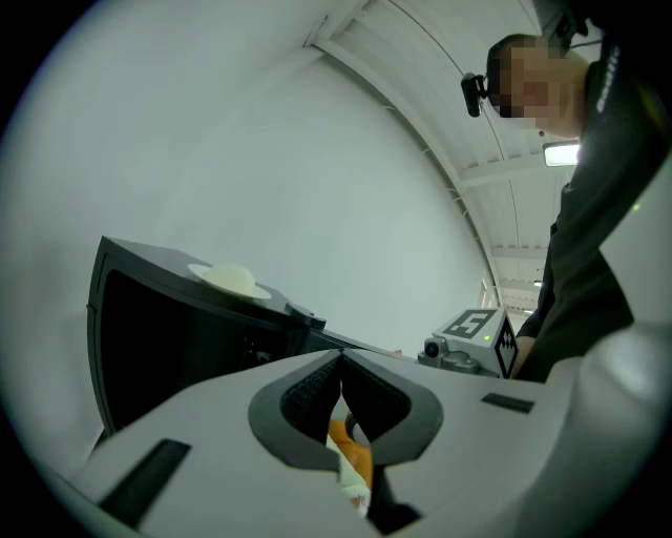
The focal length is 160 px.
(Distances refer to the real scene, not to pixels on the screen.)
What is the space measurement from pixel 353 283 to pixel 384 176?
0.79m

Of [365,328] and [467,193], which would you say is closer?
[365,328]

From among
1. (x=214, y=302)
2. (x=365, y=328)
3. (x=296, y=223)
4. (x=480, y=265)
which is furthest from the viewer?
(x=480, y=265)

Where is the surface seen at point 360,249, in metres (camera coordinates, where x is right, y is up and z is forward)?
(0.137, 0.124, 0.923)

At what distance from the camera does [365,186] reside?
3.019 feet

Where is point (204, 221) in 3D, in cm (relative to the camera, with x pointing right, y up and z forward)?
(-55.3, 20.5, 52.9)

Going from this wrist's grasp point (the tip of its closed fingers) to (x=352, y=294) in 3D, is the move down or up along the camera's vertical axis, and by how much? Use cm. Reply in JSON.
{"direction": "down", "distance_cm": 8.8}

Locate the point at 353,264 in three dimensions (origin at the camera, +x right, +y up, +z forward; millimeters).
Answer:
(91, 36, 901)

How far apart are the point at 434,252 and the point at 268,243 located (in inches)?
54.43

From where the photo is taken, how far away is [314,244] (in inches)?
30.76

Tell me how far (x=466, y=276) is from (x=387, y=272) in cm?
160.4

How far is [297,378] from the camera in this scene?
0.07 meters

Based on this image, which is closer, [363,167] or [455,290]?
[363,167]

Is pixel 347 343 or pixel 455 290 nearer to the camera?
pixel 347 343

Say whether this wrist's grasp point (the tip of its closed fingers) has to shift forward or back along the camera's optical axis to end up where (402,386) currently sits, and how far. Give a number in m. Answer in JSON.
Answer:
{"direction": "back", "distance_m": 0.053}

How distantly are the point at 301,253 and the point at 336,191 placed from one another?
1.306 ft

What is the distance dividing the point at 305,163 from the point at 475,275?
2.69 meters

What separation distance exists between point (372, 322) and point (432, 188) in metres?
1.37

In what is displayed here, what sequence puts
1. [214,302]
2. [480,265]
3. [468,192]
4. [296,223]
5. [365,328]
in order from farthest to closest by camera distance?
[480,265]
[468,192]
[365,328]
[296,223]
[214,302]

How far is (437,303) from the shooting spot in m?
1.42

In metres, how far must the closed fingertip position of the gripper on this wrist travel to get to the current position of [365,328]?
0.94

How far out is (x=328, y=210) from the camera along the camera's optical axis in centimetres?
80.5

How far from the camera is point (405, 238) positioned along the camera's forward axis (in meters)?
1.12

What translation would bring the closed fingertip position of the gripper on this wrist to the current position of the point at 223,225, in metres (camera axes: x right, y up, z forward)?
(-0.490, 0.244, 0.461)

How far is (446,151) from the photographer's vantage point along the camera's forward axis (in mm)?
1236

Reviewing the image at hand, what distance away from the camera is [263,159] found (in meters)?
0.62

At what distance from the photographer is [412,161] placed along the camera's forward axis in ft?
3.80
